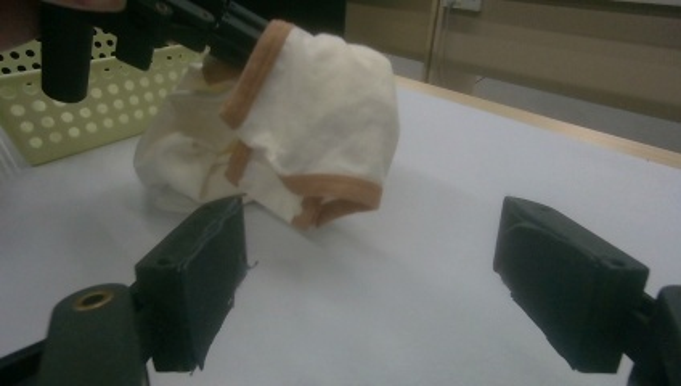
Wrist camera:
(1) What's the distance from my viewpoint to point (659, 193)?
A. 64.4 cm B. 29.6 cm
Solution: B
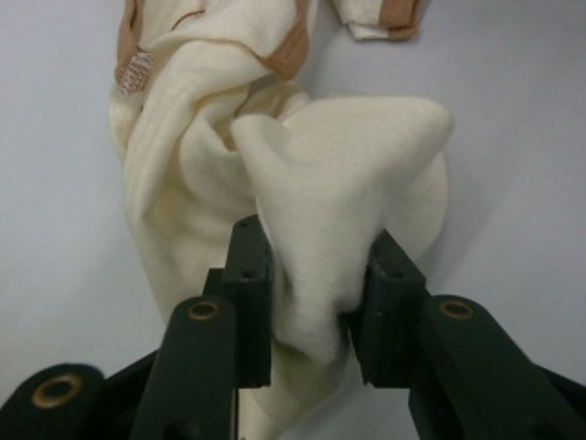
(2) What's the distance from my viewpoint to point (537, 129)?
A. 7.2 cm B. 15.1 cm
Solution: B
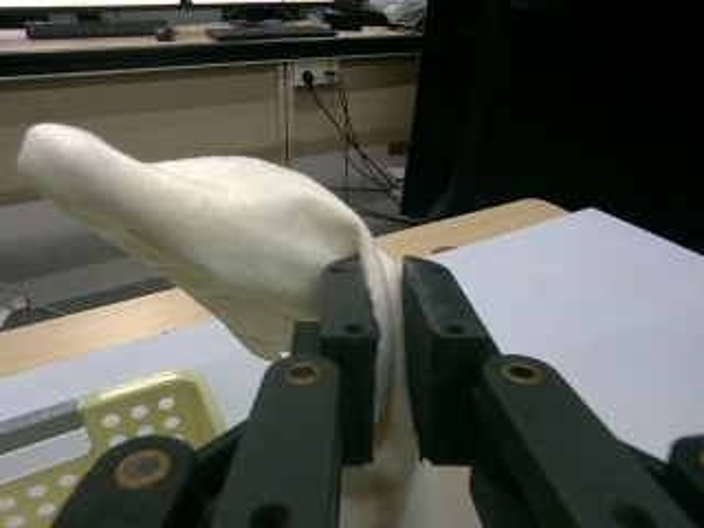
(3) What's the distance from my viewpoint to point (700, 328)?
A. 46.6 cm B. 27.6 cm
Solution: A
